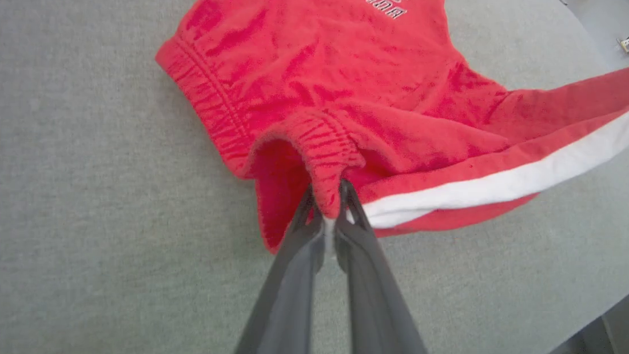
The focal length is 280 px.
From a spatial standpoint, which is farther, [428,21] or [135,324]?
[428,21]

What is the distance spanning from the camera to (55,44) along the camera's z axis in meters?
0.156

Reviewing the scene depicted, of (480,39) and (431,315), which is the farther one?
(480,39)

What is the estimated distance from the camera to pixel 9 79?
14.3 cm

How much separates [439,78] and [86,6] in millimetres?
264

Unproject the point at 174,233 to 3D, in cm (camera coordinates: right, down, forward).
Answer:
(-7.5, 3.0, 15.1)

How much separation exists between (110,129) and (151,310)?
99 mm

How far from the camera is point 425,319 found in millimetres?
192

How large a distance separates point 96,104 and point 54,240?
74 mm

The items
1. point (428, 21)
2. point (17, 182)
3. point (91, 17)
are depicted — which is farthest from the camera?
point (428, 21)

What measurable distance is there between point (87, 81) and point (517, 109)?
1.045 ft

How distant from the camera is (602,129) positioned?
0.495 feet

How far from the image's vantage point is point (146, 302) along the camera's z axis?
0.141 meters

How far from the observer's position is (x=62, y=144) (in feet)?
0.471

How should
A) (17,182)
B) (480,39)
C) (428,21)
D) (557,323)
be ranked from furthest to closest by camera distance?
(480,39) > (428,21) > (557,323) > (17,182)

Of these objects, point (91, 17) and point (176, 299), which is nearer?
point (176, 299)

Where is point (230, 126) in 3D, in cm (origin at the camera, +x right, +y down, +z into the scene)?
(-4.9, -3.0, 16.3)

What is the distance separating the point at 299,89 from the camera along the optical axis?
18.4 cm

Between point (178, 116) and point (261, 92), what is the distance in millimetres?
52

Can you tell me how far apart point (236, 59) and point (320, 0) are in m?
0.110

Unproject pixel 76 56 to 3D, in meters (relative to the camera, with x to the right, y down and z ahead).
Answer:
(-0.139, -0.071, 0.158)

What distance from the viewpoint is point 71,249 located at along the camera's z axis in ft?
0.443

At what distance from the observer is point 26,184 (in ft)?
0.442
